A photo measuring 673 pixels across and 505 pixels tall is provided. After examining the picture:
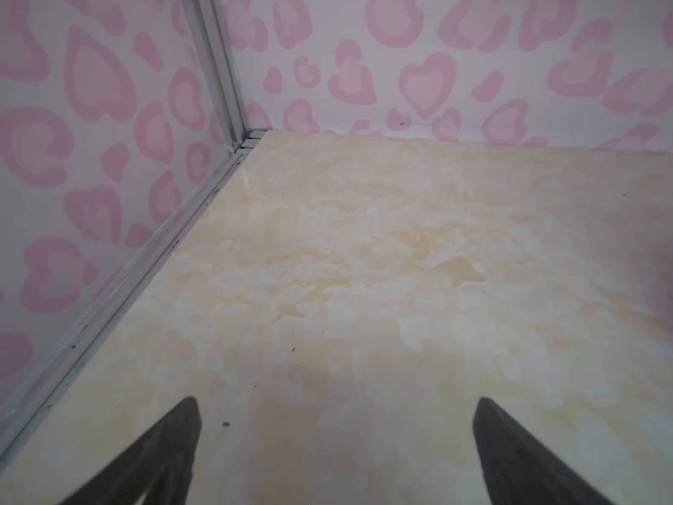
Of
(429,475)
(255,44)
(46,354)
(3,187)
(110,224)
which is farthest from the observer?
(255,44)

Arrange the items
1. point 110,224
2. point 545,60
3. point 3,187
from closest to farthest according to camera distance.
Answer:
1. point 3,187
2. point 110,224
3. point 545,60

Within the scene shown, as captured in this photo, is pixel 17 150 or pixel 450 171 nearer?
pixel 17 150

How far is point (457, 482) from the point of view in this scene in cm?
15.0

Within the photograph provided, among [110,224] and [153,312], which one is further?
[110,224]

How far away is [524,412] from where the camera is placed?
0.171 m

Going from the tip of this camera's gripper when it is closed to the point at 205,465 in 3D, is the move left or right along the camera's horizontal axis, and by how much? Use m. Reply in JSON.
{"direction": "left", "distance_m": 0.073}

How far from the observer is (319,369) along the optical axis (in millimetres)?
192

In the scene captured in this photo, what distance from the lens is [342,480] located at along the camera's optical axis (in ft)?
0.500

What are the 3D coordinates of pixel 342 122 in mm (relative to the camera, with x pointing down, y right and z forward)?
(-190, 9, 441)

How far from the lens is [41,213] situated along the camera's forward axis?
0.240 m

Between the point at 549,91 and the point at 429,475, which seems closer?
the point at 429,475

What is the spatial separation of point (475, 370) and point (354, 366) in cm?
8.0

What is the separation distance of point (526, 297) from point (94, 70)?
42.9 cm

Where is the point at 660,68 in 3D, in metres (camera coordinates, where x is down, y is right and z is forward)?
(-0.197, 0.370, 0.325)

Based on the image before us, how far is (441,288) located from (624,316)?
13.0 cm

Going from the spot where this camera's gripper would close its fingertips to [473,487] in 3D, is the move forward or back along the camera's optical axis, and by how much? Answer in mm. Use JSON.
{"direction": "forward", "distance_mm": 55}

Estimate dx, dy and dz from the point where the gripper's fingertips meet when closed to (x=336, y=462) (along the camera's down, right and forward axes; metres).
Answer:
(0.059, 0.001, 0.064)

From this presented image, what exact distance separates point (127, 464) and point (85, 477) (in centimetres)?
14.8

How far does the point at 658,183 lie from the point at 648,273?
0.496 feet

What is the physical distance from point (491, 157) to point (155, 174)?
42.0 cm

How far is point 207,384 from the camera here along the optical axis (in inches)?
7.43

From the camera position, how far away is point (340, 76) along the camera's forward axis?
39.9 centimetres

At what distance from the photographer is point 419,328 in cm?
20.9

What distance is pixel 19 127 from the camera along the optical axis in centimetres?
21.8

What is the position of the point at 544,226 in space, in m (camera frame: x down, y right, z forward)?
(-0.023, 0.201, 0.273)

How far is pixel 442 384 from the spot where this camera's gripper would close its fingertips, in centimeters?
11.7
